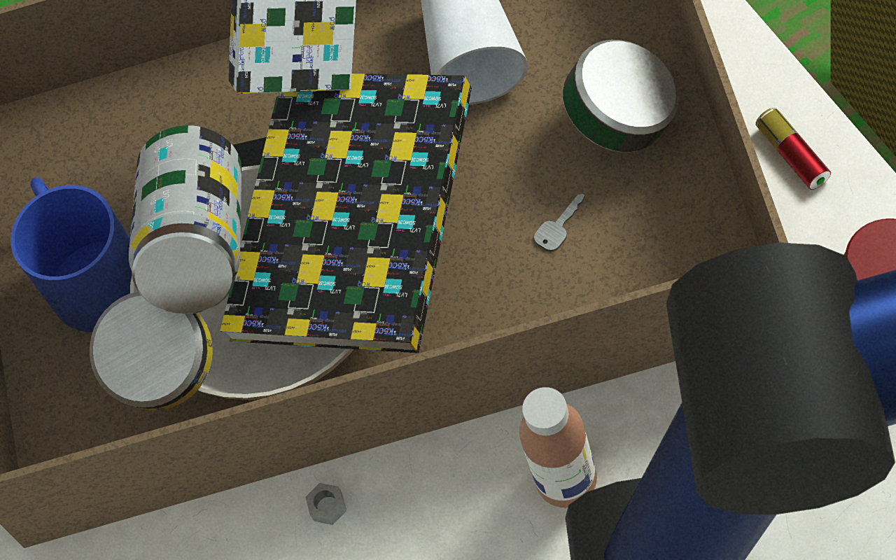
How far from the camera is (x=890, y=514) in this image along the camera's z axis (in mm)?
1508

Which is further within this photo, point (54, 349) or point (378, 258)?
point (54, 349)

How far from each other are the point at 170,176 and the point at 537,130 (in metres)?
0.316

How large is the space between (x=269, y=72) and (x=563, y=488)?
0.382 metres

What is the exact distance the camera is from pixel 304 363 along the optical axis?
1.625 m

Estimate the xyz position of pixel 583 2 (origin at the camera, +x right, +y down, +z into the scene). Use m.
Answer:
(0.110, -0.226, 1.738)

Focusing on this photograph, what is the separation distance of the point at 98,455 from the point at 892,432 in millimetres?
566

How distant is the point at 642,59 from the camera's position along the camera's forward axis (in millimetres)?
1639

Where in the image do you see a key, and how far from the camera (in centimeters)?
(556,228), 164.6 centimeters

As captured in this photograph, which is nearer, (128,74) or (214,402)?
(214,402)

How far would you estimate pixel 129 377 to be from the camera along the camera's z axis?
5.053 feet

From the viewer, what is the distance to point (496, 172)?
1680 mm

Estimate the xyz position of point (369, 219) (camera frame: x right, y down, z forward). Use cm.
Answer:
(-5.8, -4.5, 157.5)

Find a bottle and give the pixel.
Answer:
(556, 447)

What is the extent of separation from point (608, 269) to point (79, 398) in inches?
16.54

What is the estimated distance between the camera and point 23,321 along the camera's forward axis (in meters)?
1.689

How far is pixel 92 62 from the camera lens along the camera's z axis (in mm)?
1765

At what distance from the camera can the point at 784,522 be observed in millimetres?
1518

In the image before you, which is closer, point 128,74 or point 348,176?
point 348,176
